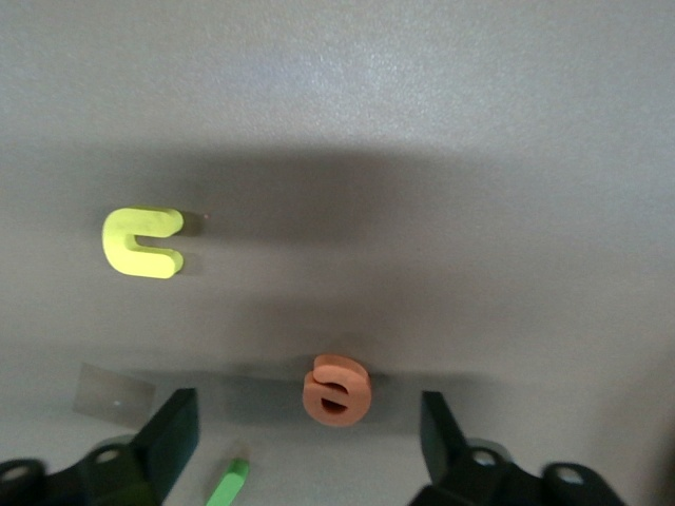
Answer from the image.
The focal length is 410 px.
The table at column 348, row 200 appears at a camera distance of 13.8 cm.
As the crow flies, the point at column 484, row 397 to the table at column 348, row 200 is 9.2 cm.
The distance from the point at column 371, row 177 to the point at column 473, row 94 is 4.1 cm.
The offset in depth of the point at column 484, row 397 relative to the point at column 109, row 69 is 2.8 cm.
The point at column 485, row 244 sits 14.1 cm from the camera.
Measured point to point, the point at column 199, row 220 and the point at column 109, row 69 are 5.5 cm apart.
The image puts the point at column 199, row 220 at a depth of 14.1 cm.
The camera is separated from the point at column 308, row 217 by 14.0 cm.
